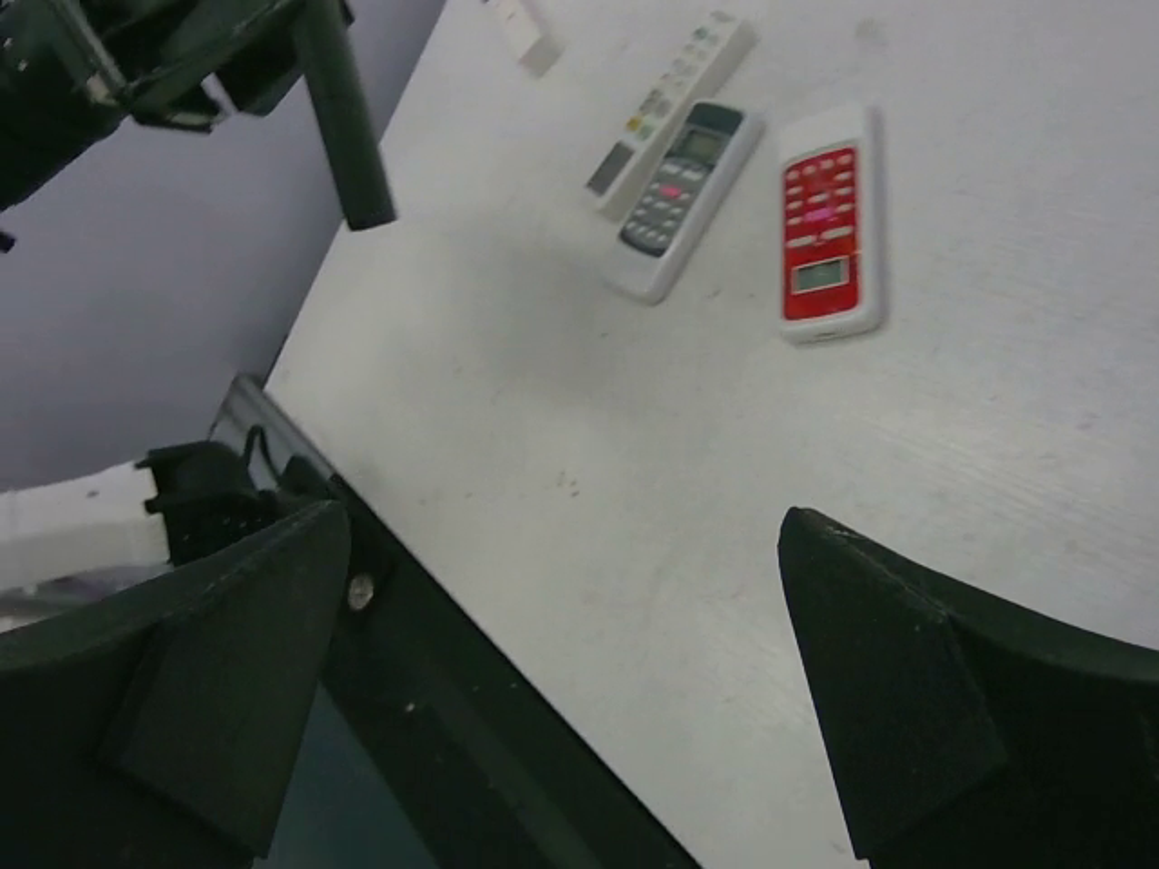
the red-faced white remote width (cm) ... 4.9
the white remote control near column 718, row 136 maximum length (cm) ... 13.0
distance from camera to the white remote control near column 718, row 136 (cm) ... 43.6
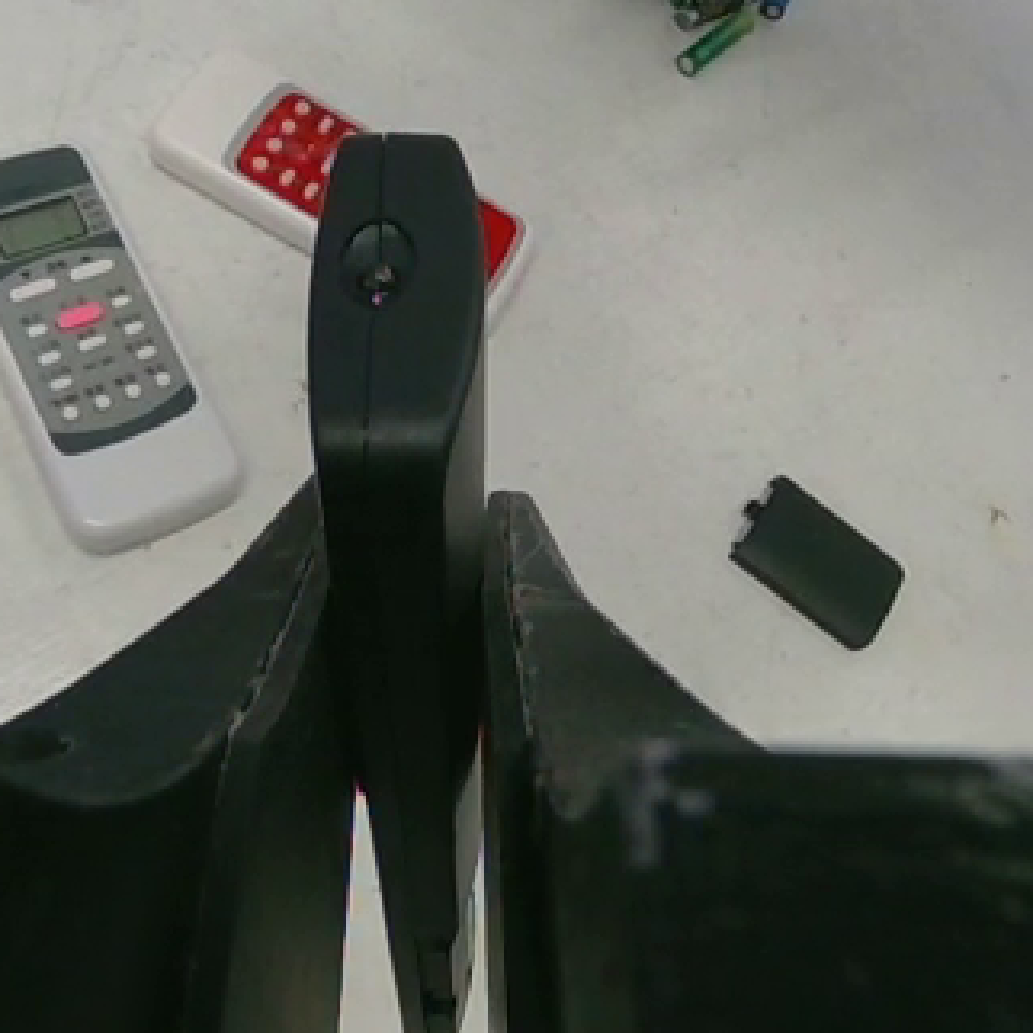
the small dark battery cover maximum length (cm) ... 6.0
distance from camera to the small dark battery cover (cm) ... 43.6
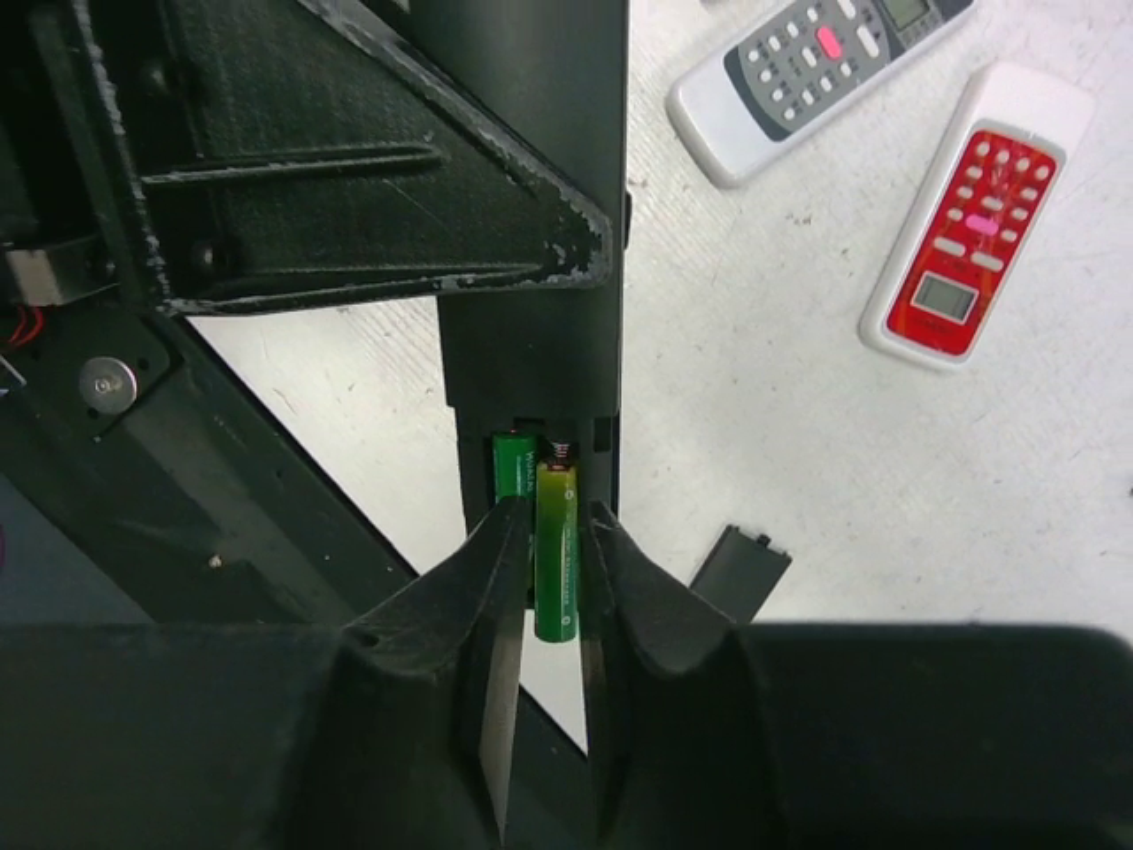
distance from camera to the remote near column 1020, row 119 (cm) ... 30.0
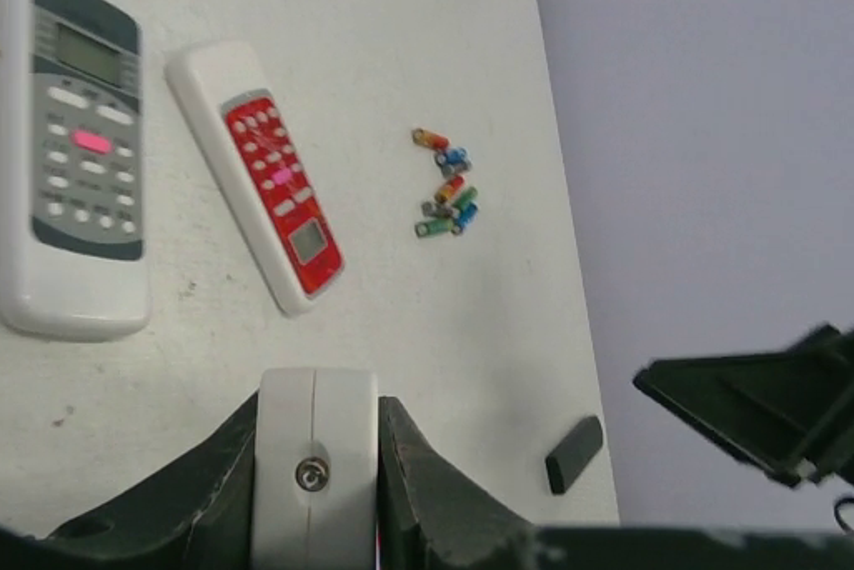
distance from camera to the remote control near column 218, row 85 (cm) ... 29.6
